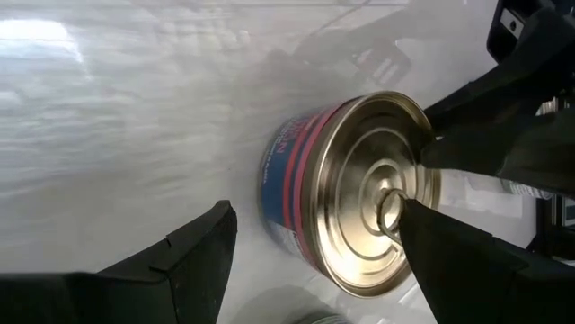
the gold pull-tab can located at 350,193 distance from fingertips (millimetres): 18
